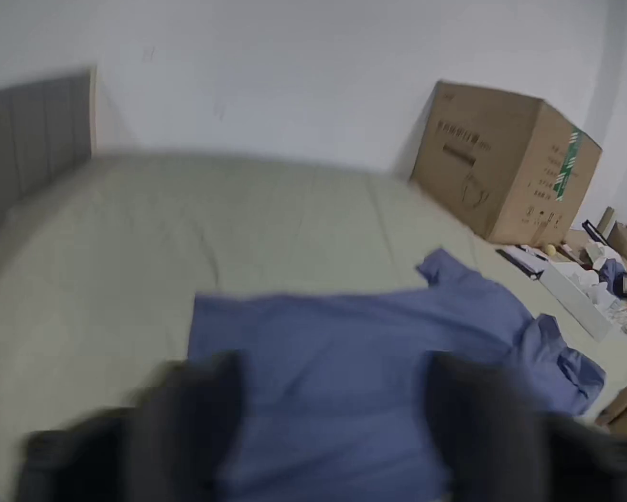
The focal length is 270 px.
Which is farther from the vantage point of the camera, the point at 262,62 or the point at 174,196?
the point at 262,62

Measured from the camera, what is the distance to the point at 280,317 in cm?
38.9

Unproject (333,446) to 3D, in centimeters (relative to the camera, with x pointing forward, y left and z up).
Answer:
(24.3, -1.8, -21.0)

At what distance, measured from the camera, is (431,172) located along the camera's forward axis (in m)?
1.10

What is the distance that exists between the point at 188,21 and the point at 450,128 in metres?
1.15

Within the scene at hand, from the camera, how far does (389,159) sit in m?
1.20

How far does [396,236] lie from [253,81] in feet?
2.67

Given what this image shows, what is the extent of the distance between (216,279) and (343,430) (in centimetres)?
30.7

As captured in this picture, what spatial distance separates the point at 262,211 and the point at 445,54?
3.569ft

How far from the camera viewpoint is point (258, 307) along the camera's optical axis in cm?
40.2

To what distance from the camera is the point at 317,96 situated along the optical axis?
0.99 meters

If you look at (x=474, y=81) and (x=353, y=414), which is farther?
(x=474, y=81)

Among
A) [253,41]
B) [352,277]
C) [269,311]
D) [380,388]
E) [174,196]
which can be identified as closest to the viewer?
[380,388]

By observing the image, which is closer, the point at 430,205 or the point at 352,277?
the point at 352,277

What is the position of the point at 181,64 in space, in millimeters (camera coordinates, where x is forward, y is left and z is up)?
(822, 536, 718)

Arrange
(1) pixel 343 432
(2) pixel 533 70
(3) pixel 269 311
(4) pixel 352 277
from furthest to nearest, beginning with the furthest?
(2) pixel 533 70 > (4) pixel 352 277 > (3) pixel 269 311 > (1) pixel 343 432

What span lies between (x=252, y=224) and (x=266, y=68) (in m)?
0.71

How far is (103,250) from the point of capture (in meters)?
0.44

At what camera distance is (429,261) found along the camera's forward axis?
0.59 meters

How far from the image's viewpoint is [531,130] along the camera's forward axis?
22.22 inches

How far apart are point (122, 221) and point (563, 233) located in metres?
1.53

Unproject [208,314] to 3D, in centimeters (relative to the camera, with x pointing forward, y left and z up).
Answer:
(37.8, 15.5, -9.5)

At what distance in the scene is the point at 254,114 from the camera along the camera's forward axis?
99.4cm
